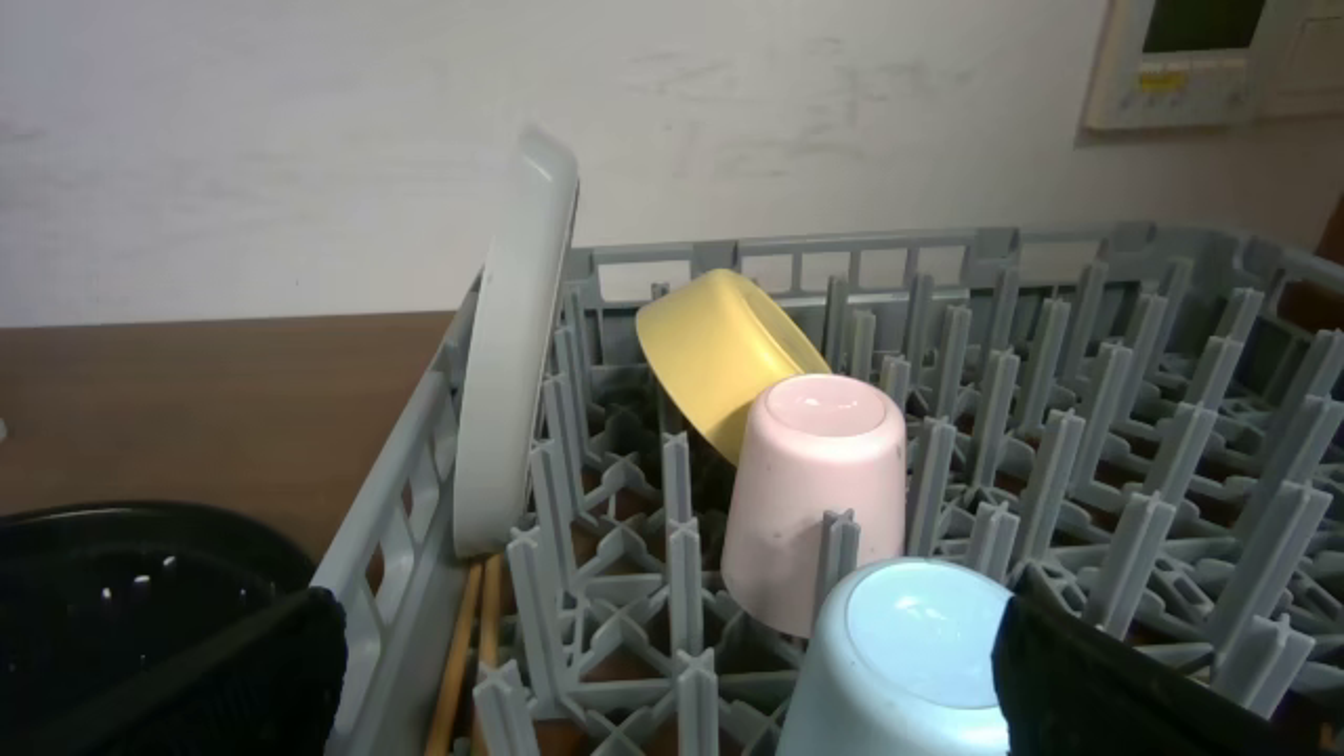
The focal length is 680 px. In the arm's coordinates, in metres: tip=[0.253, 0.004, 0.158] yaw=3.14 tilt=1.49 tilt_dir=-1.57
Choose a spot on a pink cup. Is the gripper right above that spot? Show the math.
Pink cup: pixel (824, 444)
Where the gripper would land: below the image
Gap right in the image ≈ 0.053 m
Gap up in the image ≈ 0.135 m
Image right, in the arm's axes = (cos(yaw), sin(yaw)) = (cos(3.14), sin(3.14)) = (-1.000, 0.002)
Image up, in the arm's axes = (-sin(yaw), cos(yaw)) = (-0.002, -1.000)
Move = gap right · image right + gap up · image up = 0.053 · (-1.000, 0.002) + 0.135 · (-0.002, -1.000) = (-0.053, -0.135) m
Target = tip + move = (0.253, 0.004) + (-0.053, -0.135) = (0.200, -0.131) m
Length of the move = √((-0.053)² + (-0.135)²) = 0.145 m
Lined up (within 0.02 m)? 0.145 ≥ 0.02, so no
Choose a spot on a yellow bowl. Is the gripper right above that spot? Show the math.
Yellow bowl: pixel (725, 345)
Where the gripper would land: below the image
Gap right in the image ≈ 0.023 m
Gap up in the image ≈ 0.208 m
Image right, in the arm's axes = (cos(yaw), sin(yaw)) = (cos(3.14), sin(3.14)) = (-1.000, 0.002)
Image up, in the arm's axes = (-sin(yaw), cos(yaw)) = (-0.002, -1.000)
Move = gap right · image right + gap up · image up = 0.023 · (-1.000, 0.002) + 0.208 · (-0.002, -1.000) = (-0.023, -0.208) m
Target = tip + move = (0.253, 0.004) + (-0.023, -0.208) = (0.230, -0.204) m
Length of the move = √((-0.023)² + (-0.208)²) = 0.209 m
Lined up (within 0.02 m)? 0.209 ≥ 0.02, so no
